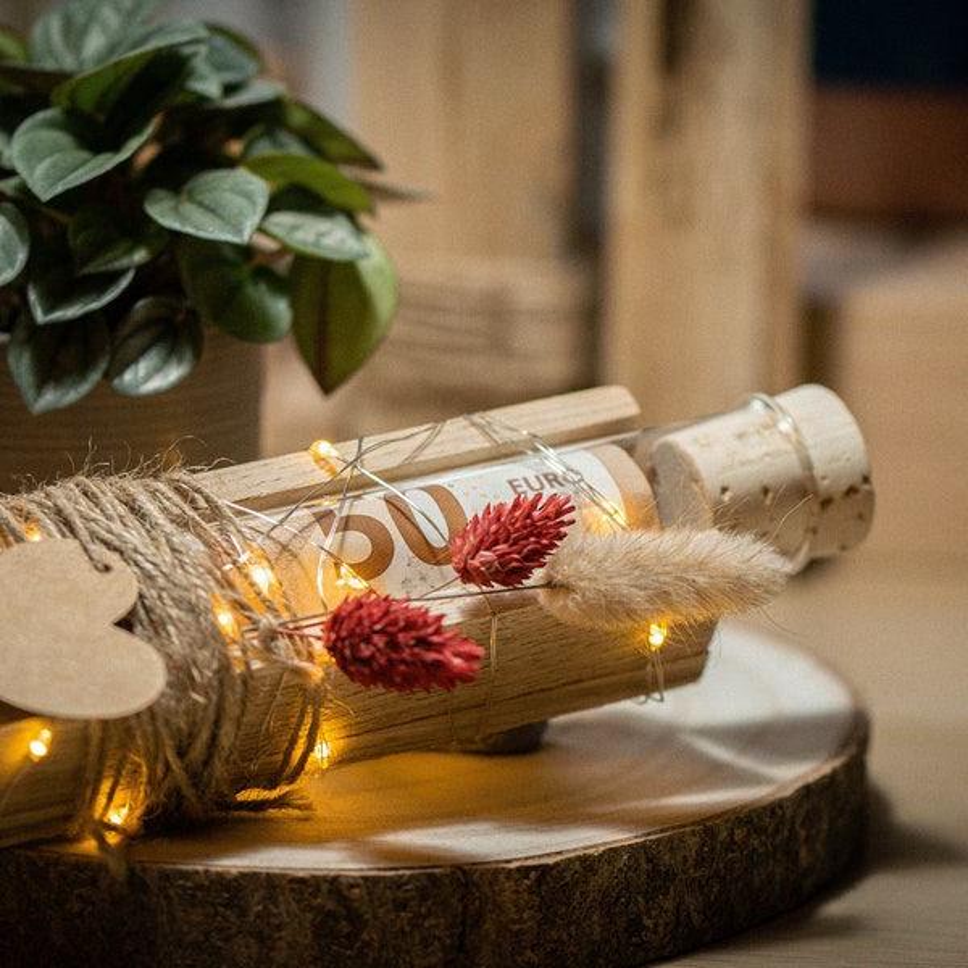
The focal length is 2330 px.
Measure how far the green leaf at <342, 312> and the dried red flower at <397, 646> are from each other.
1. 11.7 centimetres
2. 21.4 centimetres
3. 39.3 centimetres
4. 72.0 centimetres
1. 11.7 centimetres
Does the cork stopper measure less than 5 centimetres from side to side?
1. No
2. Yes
2. Yes
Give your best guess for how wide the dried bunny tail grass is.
1.5 centimetres.
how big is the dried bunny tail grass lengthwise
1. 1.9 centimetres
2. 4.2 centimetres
2. 4.2 centimetres
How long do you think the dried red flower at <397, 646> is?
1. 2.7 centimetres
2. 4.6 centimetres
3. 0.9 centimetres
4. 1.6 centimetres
1. 2.7 centimetres
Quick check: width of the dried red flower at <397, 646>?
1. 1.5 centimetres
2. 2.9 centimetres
1. 1.5 centimetres
